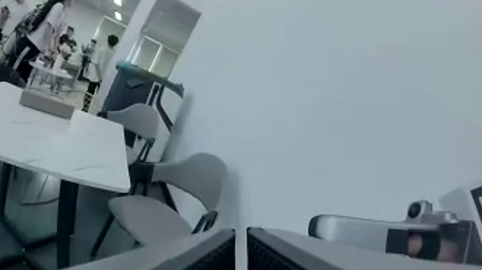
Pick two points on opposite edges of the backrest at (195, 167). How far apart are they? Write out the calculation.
True span ≈ 23.0 cm
Edge pixels: (184, 188), (203, 154)
Span in the image = √((203 − 184)² + (188 − 154)²) = 39 px
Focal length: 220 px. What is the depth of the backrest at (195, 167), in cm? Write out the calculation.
Depth = focal length × true span / span in the image = 220 × 23.0 / 39 = 129.7 cm
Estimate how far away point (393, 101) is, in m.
0.780
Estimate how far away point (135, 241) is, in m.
1.294
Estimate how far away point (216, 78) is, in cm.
206.9
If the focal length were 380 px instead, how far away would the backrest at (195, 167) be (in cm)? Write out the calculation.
Depth = focal length × true span / span in the image = 380 × 23.0 / 39 = 224.1 cm
